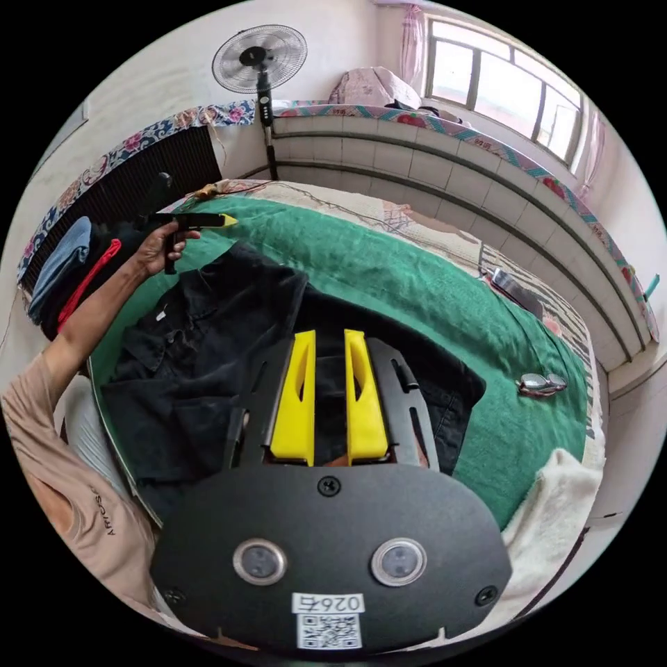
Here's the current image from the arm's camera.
How far is point 310,173 from me, looking through this camera? Roughly is fine.
=> That's 123 centimeters.
Can you measure point 484,367 to point 375,175? Roughly is fine.
=> Just about 136 centimeters.
what depth is point 375,175 at
Roughly is fine.
=> 104 centimeters or so.
Where along the depth axis is point 484,367, counting from the camera? Roughly is fine.
=> It's about 32 centimeters away.
does the camera sit more than 16 centimeters from point 181,319
=> yes
hey which is further back, point 424,322 or point 463,465
=> It would be point 424,322.
Camera distance of point 249,307? Roughly is fine.
=> It's 37 centimeters away.
Measure how far point 424,322 and point 181,319 are from each other. Roughly is fine.
=> About 53 centimeters apart.
